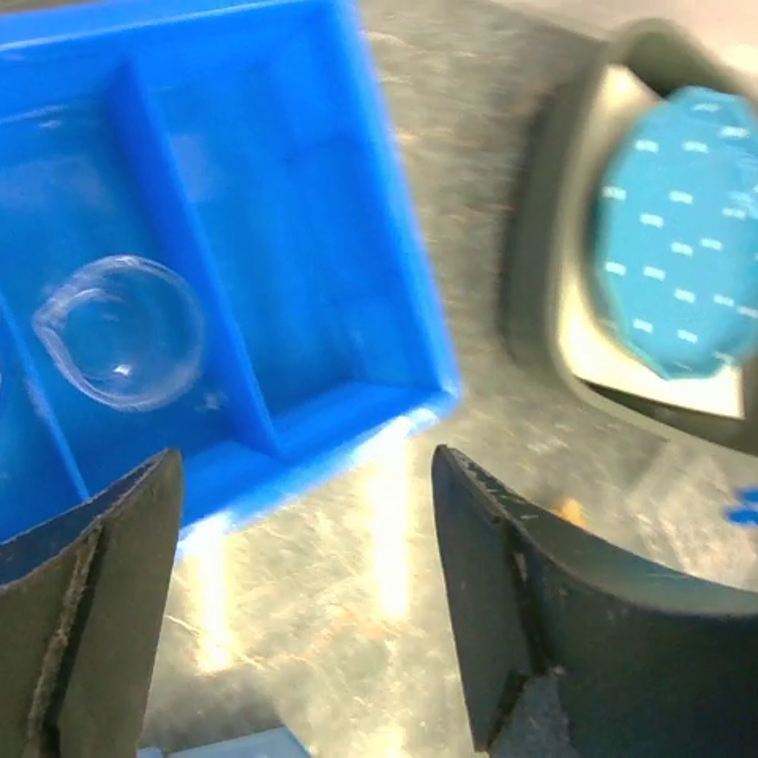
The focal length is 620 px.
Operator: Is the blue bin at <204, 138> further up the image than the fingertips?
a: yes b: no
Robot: a
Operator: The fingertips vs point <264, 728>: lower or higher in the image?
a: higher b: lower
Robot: a
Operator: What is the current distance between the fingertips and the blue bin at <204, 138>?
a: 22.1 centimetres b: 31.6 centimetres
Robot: a
